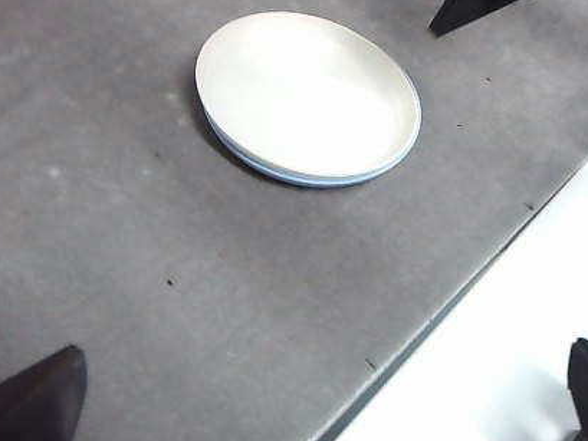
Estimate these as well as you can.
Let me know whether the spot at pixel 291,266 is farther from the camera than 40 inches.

No.

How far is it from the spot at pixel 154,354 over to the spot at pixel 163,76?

10.6 inches.

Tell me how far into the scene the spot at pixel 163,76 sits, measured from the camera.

23.8 inches.

